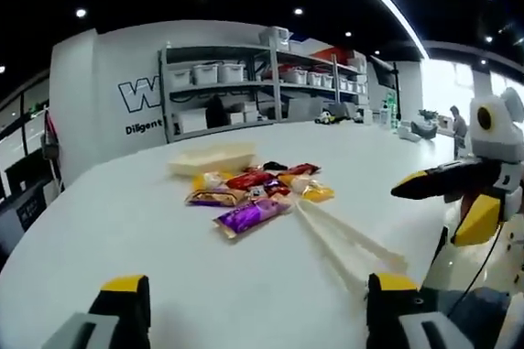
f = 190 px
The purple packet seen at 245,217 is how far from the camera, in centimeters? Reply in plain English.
The distance between the lens and the purple packet seen at 245,217 is 19.9 centimeters.
